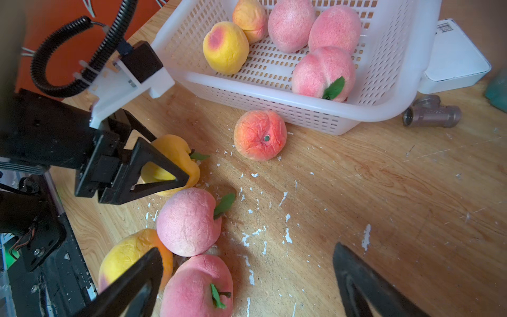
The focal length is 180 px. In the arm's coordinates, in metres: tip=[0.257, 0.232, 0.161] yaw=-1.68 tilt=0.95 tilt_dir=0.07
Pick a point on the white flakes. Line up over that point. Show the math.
White flakes: pixel (286, 236)
Going straight down, the gripper lands at: (277, 253)
Error right in the picture ≈ 0.013 m
Error up in the picture ≈ 0.018 m
Picture right, in the arm's axes = (cos(yaw), sin(yaw)) = (cos(-1.68), sin(-1.68)) = (-0.109, -0.994)
Picture up, in the arm's axes = (-sin(yaw), cos(yaw)) = (0.994, -0.109)
Move = error right × picture right + error up × picture up = 0.013 × (-0.109, -0.994) + 0.018 × (0.994, -0.109) = (0.016, -0.015) m
Goal = tip + move = (0.257, 0.232) + (0.016, -0.015) = (0.273, 0.217) m
Length of the move = √(0.016² + (-0.015)²) = 0.022 m
Already lined up (within 0.02 m)? 0.022 ≥ 0.02, so no
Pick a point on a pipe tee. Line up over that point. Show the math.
Pipe tee: pixel (432, 112)
Going straight down, the gripper lands at: (277, 253)
Error right in the picture ≈ 0.204 m
Error up in the picture ≈ 0.145 m
Picture right, in the arm's axes = (cos(yaw), sin(yaw)) = (cos(-1.68), sin(-1.68)) = (-0.109, -0.994)
Picture up, in the arm's axes = (-sin(yaw), cos(yaw)) = (0.994, -0.109)
Move = error right × picture right + error up × picture up = 0.204 × (-0.109, -0.994) + 0.145 × (0.994, -0.109) = (0.122, -0.219) m
Goal = tip + move = (0.257, 0.232) + (0.122, -0.219) = (0.379, 0.013) m
Length of the move = √(0.122² + (-0.219)²) = 0.251 m
Already lined up (within 0.02 m)? 0.251 ≥ 0.02, so no
